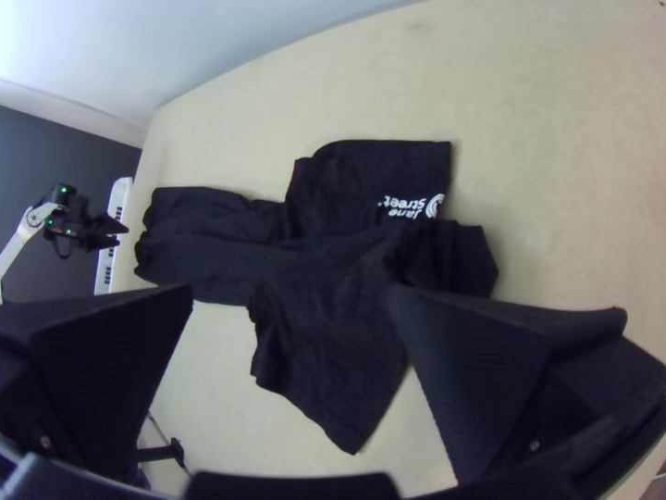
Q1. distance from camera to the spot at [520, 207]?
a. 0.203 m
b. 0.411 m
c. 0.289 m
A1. a.

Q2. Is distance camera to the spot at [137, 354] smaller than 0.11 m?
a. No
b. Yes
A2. b.

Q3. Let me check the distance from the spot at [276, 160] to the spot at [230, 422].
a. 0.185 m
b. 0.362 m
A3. b.

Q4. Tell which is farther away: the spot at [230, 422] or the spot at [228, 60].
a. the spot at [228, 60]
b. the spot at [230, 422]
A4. a.

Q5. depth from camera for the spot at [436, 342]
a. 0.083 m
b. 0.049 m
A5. a.

